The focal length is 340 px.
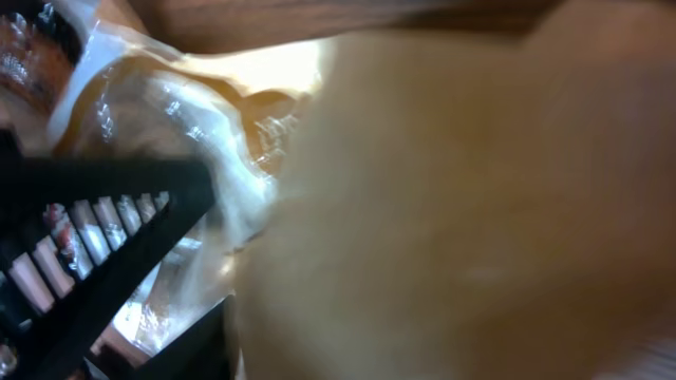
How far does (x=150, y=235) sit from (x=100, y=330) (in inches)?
1.03

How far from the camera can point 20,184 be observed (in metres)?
0.068

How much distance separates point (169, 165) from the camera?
0.099 metres

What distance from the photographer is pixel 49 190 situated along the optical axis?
0.239 ft

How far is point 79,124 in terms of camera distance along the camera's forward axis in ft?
0.450

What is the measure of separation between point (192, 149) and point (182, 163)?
2.0 centimetres

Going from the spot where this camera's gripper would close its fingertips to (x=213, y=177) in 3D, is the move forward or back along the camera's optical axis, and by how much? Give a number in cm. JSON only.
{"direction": "forward", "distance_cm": 2.4}

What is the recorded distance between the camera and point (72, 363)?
81 millimetres

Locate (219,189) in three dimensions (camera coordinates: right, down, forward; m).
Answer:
(-0.040, 0.000, 0.119)

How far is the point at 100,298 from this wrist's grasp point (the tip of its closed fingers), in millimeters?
61

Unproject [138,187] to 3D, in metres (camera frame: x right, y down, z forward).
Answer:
(-0.053, 0.000, 0.092)

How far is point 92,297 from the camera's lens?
0.283 ft

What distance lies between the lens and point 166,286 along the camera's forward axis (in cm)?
13.3

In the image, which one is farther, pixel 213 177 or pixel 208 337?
pixel 213 177

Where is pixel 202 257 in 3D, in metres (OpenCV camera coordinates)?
(-0.050, 0.026, 0.129)

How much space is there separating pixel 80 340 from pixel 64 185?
0.127ft

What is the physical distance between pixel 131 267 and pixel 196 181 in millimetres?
31

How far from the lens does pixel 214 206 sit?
123 millimetres

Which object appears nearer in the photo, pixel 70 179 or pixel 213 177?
pixel 70 179

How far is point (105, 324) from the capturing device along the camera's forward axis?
0.088m

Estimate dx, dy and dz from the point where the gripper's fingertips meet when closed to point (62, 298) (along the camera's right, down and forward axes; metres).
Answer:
(-0.067, -0.008, -0.012)

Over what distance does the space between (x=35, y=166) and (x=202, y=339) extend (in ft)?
0.164
